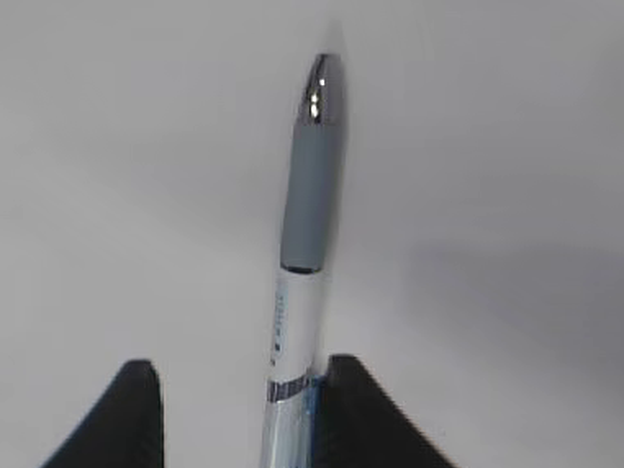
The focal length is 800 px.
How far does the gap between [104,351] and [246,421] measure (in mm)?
49

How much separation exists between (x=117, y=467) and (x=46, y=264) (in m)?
0.166

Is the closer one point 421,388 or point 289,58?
point 289,58

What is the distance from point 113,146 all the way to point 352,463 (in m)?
0.150

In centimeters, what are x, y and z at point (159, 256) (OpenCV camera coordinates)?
(-4.4, 0.6, 22.8)

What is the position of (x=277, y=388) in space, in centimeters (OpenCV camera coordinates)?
(-1.0, 4.3, 22.2)

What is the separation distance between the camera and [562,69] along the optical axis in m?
0.189

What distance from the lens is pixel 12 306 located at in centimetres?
24.6

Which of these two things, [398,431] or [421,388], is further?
[421,388]

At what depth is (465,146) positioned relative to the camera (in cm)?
19.9

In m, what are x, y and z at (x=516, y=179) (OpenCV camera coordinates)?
(0.049, -0.013, 0.200)

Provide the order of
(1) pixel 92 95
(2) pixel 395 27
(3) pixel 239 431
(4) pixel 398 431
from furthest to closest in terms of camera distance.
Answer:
(3) pixel 239 431, (1) pixel 92 95, (2) pixel 395 27, (4) pixel 398 431

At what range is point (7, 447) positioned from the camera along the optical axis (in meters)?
0.266

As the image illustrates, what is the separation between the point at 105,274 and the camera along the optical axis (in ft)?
0.769

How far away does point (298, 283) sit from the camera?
0.210m

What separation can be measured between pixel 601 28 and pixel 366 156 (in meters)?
0.060

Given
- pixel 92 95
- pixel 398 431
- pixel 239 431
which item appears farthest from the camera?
pixel 239 431

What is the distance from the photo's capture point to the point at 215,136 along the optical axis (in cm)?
21.3

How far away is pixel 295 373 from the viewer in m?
0.220

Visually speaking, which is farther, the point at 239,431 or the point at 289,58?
the point at 239,431

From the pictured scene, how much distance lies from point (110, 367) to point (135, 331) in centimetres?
1.6

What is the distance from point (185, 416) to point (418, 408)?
71 mm

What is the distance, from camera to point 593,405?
0.704 feet
